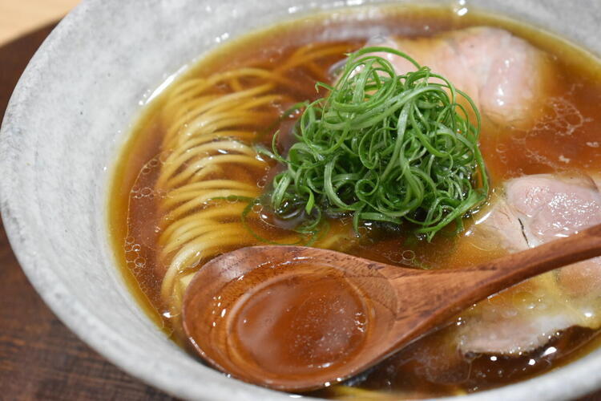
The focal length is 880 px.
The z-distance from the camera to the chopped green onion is 24.9 cm.
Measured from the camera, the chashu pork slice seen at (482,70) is 30.7 cm away.
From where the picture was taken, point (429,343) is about 23.6 cm away.
